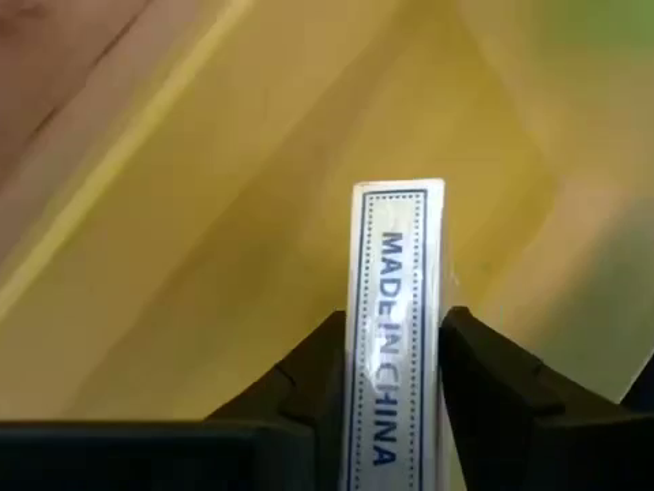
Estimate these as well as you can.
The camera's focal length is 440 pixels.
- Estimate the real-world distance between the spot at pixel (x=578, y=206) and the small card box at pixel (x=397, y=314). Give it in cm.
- 15.2 centimetres
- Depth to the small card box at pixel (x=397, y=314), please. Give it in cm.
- 8.1 centimetres
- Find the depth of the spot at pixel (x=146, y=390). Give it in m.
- 0.139 metres
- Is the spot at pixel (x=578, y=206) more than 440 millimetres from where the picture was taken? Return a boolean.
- false
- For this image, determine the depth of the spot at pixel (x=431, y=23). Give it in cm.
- 14.0 centimetres
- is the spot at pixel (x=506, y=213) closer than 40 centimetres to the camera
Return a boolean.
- true
